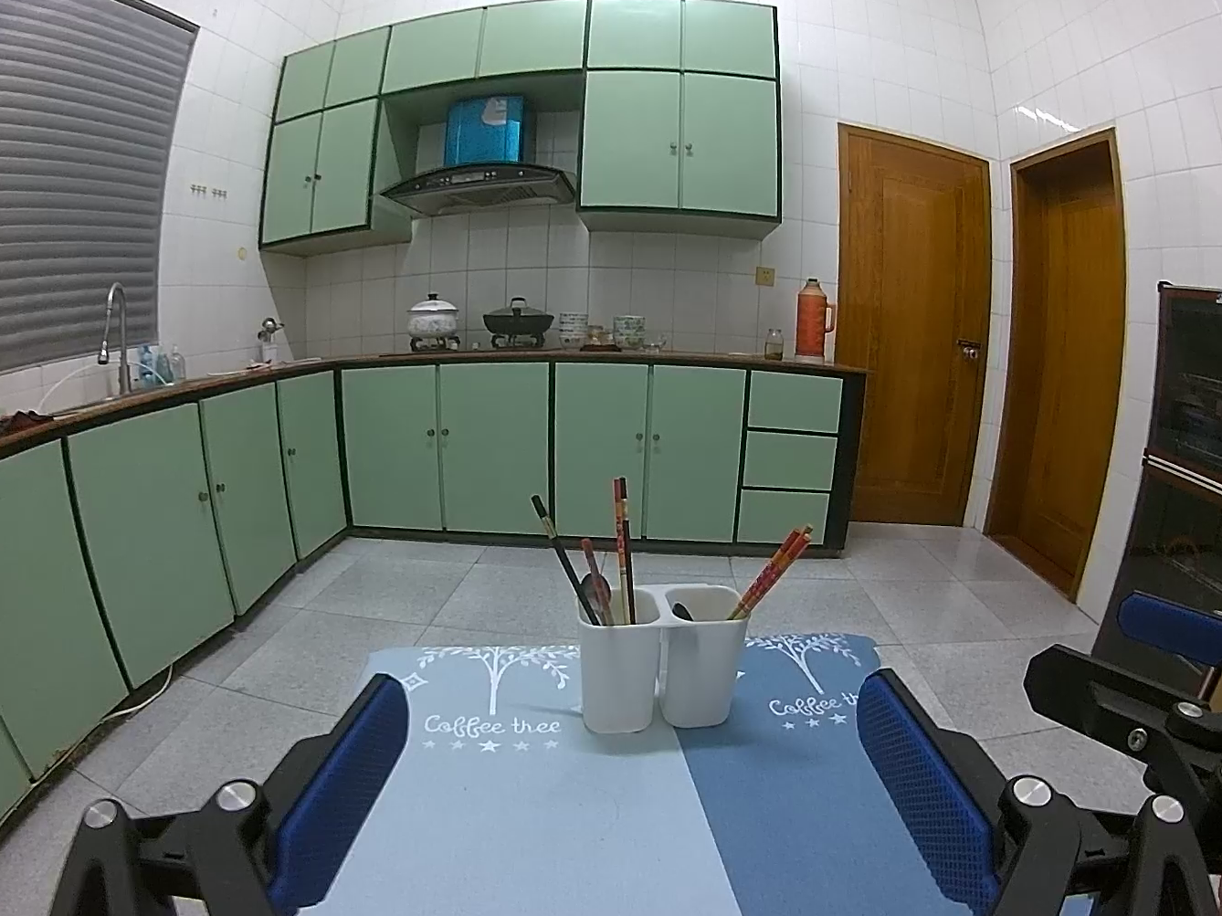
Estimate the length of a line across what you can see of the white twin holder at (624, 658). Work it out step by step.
Physical size ≈ 14.2 cm
Edges: (581, 661), (740, 654)
Size in pixels = √((740 − 581)² + (661 − 654)²) = 159 px
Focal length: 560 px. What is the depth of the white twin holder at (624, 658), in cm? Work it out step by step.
Distance = focal length × physical size ÷ size in pixels = 560 × 14.2 ÷ 159 = 50.0 cm
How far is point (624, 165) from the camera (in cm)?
185.0
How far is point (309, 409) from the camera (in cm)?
188.0
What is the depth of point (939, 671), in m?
1.43
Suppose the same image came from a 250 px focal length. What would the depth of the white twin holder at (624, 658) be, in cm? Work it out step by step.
Distance = focal length × physical size ÷ size in pixels = 250 × 14.2 ÷ 159 = 22.3 cm
